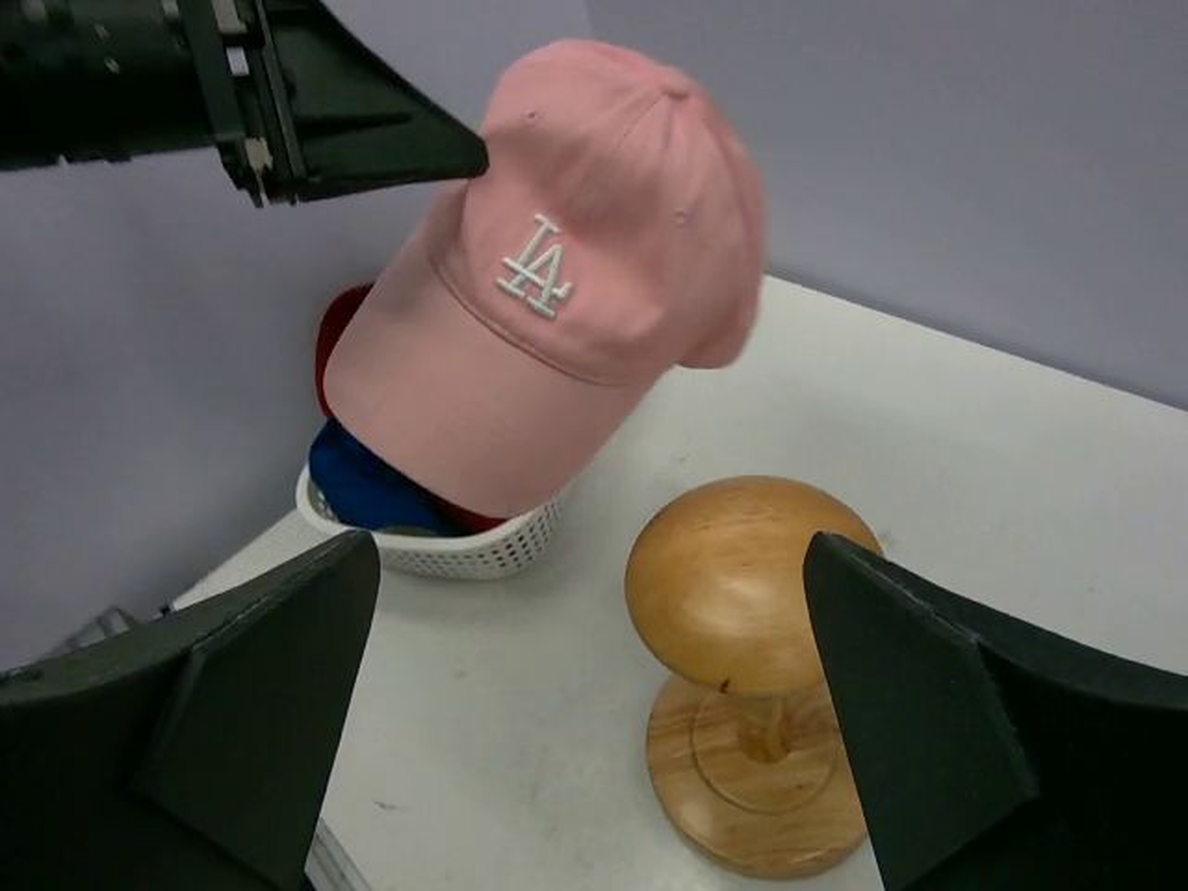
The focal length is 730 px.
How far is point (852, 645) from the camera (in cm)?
12.2
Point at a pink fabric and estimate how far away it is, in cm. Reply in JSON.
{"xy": [489, 388], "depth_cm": 31.3}
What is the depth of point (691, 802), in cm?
45.8
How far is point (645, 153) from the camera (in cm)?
29.4
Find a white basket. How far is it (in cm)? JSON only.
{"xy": [502, 552], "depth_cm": 58.4}
